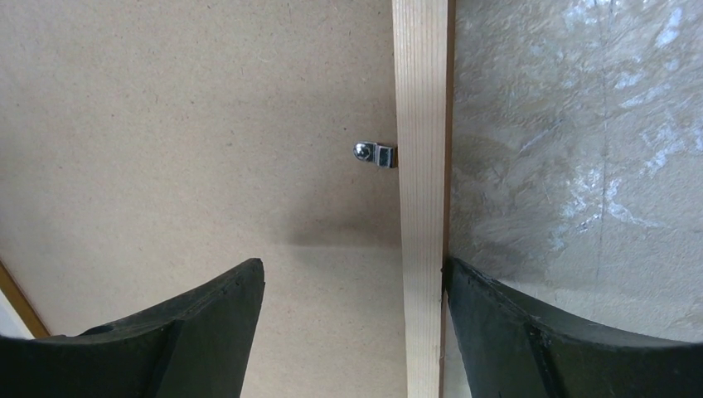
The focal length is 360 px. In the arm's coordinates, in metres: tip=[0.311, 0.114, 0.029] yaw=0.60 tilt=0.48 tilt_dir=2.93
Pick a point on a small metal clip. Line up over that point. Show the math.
Small metal clip: pixel (372, 152)
Spot straight below the gripper: (361, 255)
Gap right in the picture ≈ 0.004 m
Gap up in the picture ≈ 0.046 m
Picture right, in the arm's axes = (cos(yaw), sin(yaw)) = (cos(0.60), sin(0.60)) = (0.825, 0.565)
Picture up, in the arm's axes = (-sin(yaw), cos(yaw)) = (-0.565, 0.825)
Move = gap right * picture right + gap up * picture up = 0.004 * (0.825, 0.565) + 0.046 * (-0.565, 0.825) = (-0.023, 0.040) m
Goal = tip + move = (0.311, 0.114) + (-0.023, 0.040) = (0.288, 0.154) m
Length of the move = sqrt((-0.023)^2 + 0.040^2) = 0.046 m
Lined up to begin with (within 0.02 m)? 0.046 >= 0.02, so no
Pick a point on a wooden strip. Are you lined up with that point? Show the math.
Wooden strip: pixel (420, 16)
Spot straight below the gripper: (361, 255)
Gap right in the picture ≈ 0.019 m
Gap up in the picture ≈ 0.091 m
Picture right, in the arm's axes = (cos(yaw), sin(yaw)) = (cos(0.60), sin(0.60)) = (0.825, 0.565)
Picture up, in the arm's axes = (-sin(yaw), cos(yaw)) = (-0.565, 0.825)
Move = gap right * picture right + gap up * picture up = 0.019 * (0.825, 0.565) + 0.091 * (-0.565, 0.825) = (-0.036, 0.086) m
Goal = tip + move = (0.311, 0.114) + (-0.036, 0.086) = (0.275, 0.200) m
Length of the move = sqrt((-0.036)^2 + 0.086^2) = 0.093 m
Lined up (within 0.02 m)? 0.093 >= 0.02, so no
